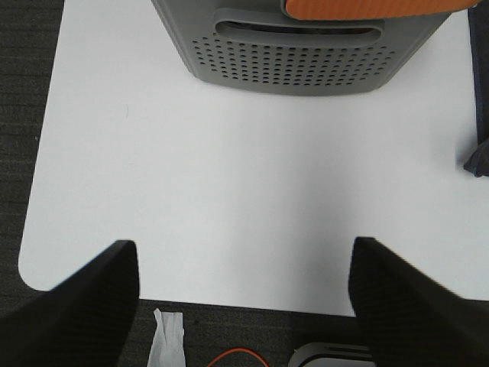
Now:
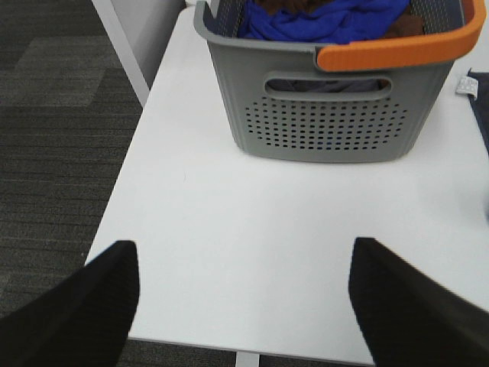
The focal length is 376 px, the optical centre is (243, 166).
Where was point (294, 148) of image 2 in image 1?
[256, 82]
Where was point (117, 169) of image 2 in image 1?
[57, 38]
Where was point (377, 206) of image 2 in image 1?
[345, 149]
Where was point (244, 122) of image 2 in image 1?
[193, 54]
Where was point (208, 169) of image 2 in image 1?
[155, 100]
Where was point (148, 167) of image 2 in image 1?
[81, 95]
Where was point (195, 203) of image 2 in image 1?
[143, 145]
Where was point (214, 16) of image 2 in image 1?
out of view
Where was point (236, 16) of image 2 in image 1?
out of view
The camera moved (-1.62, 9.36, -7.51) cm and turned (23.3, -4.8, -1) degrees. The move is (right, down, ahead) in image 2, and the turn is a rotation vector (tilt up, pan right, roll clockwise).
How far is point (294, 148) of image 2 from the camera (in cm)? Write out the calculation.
In image 1: (256, 82)
Lens distortion: small
With the camera's turn undone = (256, 82) rotated by (-23.3, 4.8, 1) degrees = (288, 238)
Disparity in y = 238 - 148 = 90 px
Pixels from centre = 238 - 166 = 72 px
Depth = (focal length * move down - pixels from centre * move ahead) / disparity = (376 * 9.36 - 72 * (-7.51)) / 90 = (3519.36 - (-540.72)) / 90 = 4060.08 / 90 = 45.1 cm
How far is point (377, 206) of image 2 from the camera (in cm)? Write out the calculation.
In image 1: (345, 149)
Lens distortion: small
With the camera's turn undone = (345, 149) rotated by (-23.3, 4.8, 1) degrees = (388, 312)
Disparity in y = 312 - 206 = 106 px
Pixels from centre = 312 - 166 = 146 px
Depth = (focal length * move down - pixels from centre * move ahead) / disparity = (376 * 9.36 - 146 * (-7.51)) / 106 = (3519.36 - (-1096.46)) / 106 = 4615.82 / 106 = 43.5 cm
